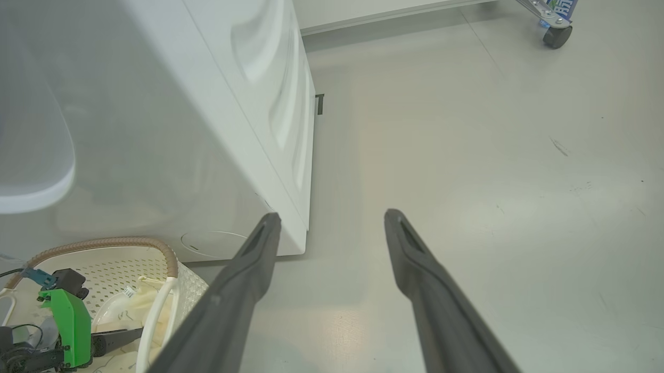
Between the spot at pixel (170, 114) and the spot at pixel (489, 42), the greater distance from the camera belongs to the spot at pixel (489, 42).
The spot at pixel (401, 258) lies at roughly 0.088 meters from the camera.
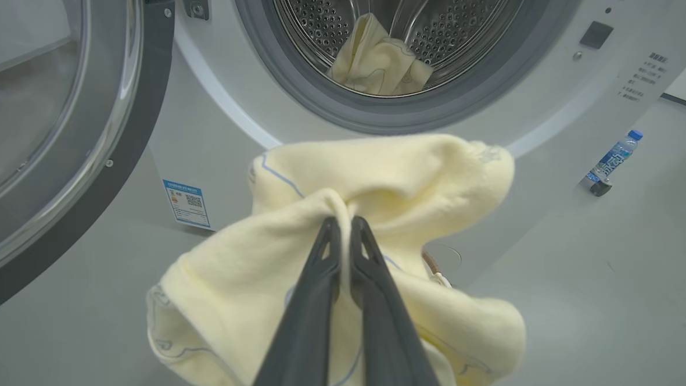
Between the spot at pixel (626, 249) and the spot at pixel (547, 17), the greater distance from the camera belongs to the spot at pixel (626, 249).
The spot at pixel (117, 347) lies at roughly 0.420 meters from the camera.
